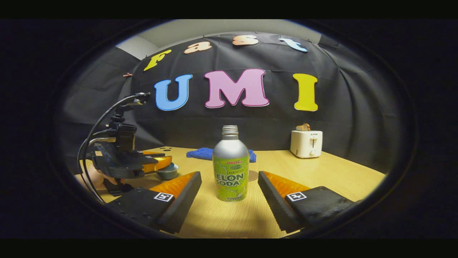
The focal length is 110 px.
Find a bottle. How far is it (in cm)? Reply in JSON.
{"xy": [231, 155], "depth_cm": 18.9}
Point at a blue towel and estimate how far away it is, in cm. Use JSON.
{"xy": [202, 153], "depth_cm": 58.1}
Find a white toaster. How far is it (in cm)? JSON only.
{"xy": [306, 139], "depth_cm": 48.0}
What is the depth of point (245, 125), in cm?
68.9
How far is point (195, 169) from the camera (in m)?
0.413
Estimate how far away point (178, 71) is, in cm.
65.6
